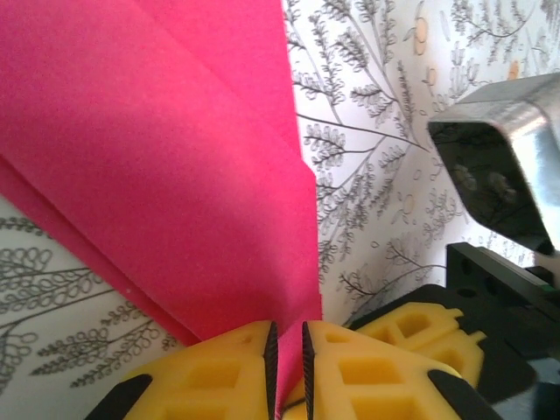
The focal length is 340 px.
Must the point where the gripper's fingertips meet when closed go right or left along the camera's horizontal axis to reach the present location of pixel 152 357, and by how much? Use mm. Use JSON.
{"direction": "left", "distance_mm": 31}

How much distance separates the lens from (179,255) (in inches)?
2.92

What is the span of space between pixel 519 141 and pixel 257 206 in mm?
62

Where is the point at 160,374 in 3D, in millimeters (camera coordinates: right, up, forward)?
(-23, -31, 64)

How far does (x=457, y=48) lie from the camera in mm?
157

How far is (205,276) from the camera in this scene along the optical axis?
3.13 inches

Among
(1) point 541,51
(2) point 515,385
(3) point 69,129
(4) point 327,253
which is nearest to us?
(3) point 69,129

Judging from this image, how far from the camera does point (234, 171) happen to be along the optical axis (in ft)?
0.26

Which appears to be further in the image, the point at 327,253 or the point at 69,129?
the point at 327,253

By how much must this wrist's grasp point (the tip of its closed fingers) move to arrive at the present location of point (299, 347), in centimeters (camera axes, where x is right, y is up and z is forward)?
(0.4, -1.0, 1.5)

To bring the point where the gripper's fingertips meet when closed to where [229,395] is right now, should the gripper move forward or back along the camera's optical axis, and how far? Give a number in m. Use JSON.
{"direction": "back", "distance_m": 0.036}

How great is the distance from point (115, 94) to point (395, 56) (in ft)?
0.33

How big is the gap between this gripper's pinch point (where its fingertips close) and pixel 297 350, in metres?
0.02

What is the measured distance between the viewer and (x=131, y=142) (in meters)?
0.06

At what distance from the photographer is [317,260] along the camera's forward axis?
110mm

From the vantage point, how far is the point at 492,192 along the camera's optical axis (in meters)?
0.10

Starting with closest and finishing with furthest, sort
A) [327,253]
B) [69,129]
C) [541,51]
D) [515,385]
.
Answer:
1. [69,129]
2. [515,385]
3. [327,253]
4. [541,51]

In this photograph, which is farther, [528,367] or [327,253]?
[327,253]

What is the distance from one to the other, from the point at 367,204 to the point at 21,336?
10.5cm

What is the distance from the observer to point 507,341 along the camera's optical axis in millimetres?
91

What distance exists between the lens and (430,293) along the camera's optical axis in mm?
123

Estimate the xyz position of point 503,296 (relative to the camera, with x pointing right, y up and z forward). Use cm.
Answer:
(7.4, -2.9, 11.3)

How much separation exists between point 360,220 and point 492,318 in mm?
50

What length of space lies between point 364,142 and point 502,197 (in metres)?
0.05

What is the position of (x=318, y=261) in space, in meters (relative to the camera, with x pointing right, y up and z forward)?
(0.012, -0.017, 0.112)

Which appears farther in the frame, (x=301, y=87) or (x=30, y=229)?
(x=301, y=87)

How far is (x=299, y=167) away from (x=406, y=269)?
0.295 ft
